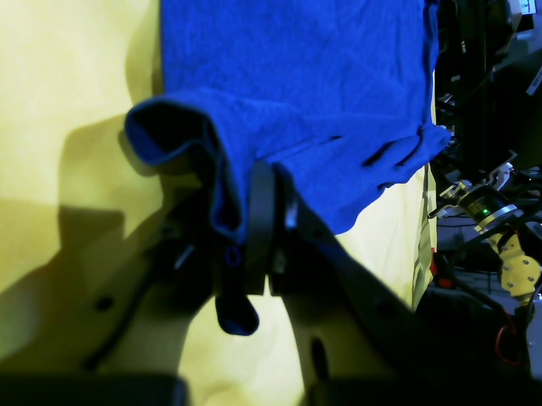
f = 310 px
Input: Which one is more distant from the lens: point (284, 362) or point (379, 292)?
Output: point (284, 362)
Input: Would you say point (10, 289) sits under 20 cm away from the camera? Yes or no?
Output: yes
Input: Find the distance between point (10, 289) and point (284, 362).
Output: 15.7 cm
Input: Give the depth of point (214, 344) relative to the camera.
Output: 14.2 cm
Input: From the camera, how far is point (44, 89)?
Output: 8.4 cm
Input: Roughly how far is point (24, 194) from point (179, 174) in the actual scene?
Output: 5.0 cm
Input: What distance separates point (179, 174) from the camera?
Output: 11.7 cm
